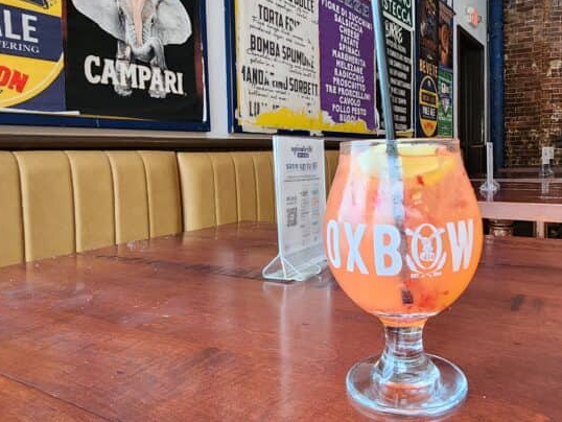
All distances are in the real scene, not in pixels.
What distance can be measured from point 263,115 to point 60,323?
1.87m

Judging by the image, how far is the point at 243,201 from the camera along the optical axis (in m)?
2.21

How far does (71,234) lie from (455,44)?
4537mm

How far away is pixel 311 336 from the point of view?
551 millimetres

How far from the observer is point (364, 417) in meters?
0.38

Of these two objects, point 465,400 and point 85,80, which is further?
point 85,80

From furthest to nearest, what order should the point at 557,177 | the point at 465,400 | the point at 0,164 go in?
the point at 557,177, the point at 0,164, the point at 465,400

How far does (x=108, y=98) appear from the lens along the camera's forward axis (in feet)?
5.84

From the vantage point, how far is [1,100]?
1.51 meters

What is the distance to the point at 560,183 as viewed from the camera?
2.48 metres

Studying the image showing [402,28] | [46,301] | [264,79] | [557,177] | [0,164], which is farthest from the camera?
[402,28]

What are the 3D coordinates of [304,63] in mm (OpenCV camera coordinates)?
(126, -754, 2672)

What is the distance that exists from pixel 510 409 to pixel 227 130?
2.01 meters

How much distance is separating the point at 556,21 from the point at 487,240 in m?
6.51

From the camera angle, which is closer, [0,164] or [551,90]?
[0,164]

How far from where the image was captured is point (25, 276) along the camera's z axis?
907mm

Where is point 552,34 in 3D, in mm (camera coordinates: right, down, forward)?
(3473, -2259, 6276)

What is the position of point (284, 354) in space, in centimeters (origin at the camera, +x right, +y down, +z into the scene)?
(1, 13, 51)

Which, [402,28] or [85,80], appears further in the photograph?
[402,28]

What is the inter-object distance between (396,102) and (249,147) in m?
1.66

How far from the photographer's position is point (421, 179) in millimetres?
400

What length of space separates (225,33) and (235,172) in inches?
22.8

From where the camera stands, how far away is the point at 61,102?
165 cm
